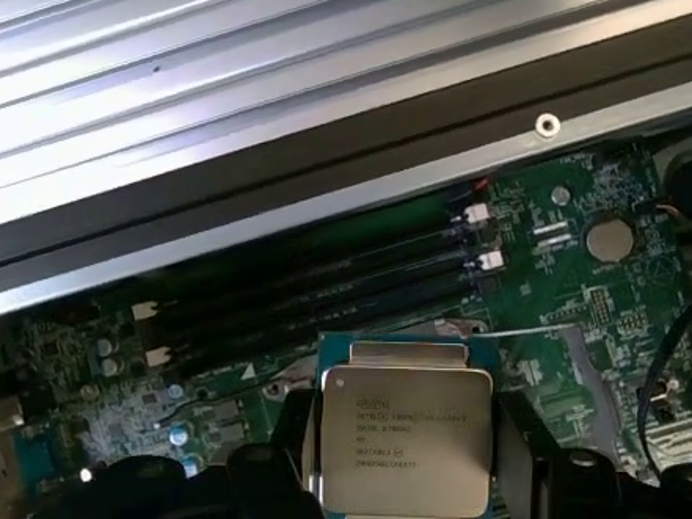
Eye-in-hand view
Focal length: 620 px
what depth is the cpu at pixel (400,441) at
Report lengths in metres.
It's roughly 0.142 metres from the lens.

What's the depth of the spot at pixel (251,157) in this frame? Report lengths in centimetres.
That's 12.5 centimetres.

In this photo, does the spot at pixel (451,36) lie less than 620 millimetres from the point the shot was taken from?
Yes

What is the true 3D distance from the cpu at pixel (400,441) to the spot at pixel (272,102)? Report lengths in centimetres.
It's about 20.7 centimetres.

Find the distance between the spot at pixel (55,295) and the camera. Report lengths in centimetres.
The spot at pixel (55,295) sits about 13.1 centimetres away.

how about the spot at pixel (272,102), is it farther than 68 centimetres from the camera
No

